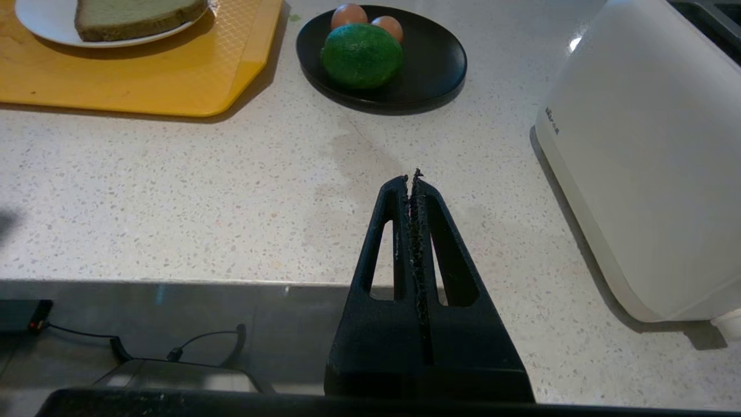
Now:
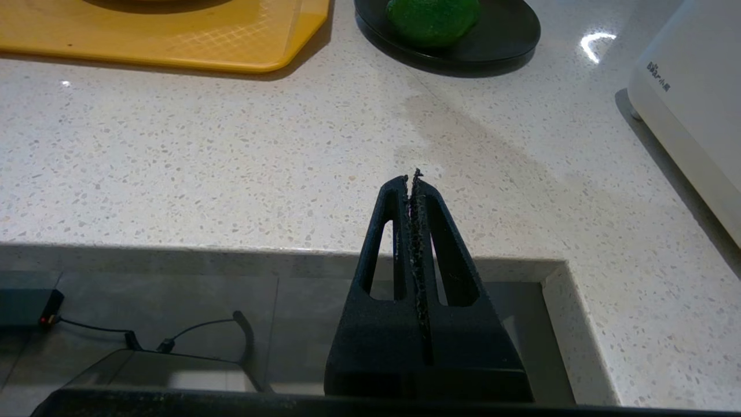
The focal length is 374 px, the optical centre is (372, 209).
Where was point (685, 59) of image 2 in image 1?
[569, 108]
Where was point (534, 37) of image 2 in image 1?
[460, 75]
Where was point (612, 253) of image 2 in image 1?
[496, 280]
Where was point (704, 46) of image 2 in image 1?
[580, 99]
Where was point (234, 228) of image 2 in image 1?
[165, 263]
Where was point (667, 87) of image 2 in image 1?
[557, 130]
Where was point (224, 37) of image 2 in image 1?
[175, 81]
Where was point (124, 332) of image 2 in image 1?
[109, 338]
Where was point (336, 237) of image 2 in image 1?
[253, 269]
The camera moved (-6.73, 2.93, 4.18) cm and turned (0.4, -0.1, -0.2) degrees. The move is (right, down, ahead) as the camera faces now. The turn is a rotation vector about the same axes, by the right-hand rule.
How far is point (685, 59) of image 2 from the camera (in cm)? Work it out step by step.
Same point in image 1: (569, 108)
Lens distortion: small
Corrected for the turn = (569, 108) rotated by (-0.4, 0.1, 0.2) degrees = (570, 111)
Disparity in x = 570 − 685 = -115 px
Pixels from centre = 570 − 372 = 198 px
Depth = (focal length × move right − pixels from centre × move ahead) ÷ disparity = (374 × (-6.73) − 198 × 4.18) ÷ (-115) = (-2517.02 − 827.64) ÷ (-115) = -3344.66 ÷ (-115) = 29.1 cm
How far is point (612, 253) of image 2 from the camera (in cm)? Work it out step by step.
Same point in image 1: (496, 280)
Lens distortion: small
Corrected for the turn = (496, 280) rotated by (-0.4, 0.1, 0.2) degrees = (497, 283)
Disparity in x = 497 − 612 = -115 px
Pixels from centre = 497 − 372 = 125 px
Depth = (focal length × move right − pixels from centre × move ahead) ÷ disparity = (374 × (-6.73) − 125 × 4.18) ÷ (-115) = (-2517.02 − 522.5) ÷ (-115) = -3039.52 ÷ (-115) = 26.4 cm
